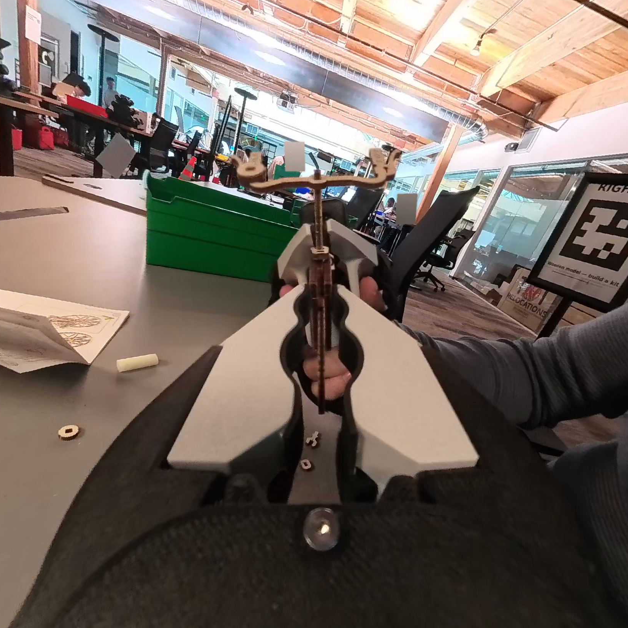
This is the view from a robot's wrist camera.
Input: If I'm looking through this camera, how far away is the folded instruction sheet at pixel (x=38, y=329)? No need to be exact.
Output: about 16 centimetres
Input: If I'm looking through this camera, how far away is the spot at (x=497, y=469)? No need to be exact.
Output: about 6 centimetres
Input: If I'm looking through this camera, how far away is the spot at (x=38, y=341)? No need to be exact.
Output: about 18 centimetres
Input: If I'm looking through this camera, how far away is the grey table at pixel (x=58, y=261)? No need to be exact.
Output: about 37 centimetres
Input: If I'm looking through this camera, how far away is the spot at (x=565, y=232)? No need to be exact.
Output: about 82 centimetres
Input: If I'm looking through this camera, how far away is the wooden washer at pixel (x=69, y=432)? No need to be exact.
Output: about 18 centimetres
